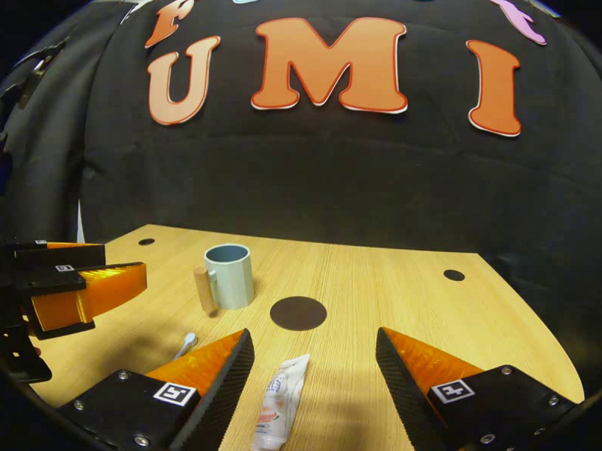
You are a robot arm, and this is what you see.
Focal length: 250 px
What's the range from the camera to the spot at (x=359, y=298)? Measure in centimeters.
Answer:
40.0 centimeters
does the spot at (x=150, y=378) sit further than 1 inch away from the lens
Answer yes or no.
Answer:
yes
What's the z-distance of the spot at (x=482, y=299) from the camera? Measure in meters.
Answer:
0.354 meters
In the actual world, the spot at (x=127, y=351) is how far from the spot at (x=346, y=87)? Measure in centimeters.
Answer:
68.1 centimeters
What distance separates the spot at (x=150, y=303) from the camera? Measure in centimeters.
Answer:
36.2 centimeters
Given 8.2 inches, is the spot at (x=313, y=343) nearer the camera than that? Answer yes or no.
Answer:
no
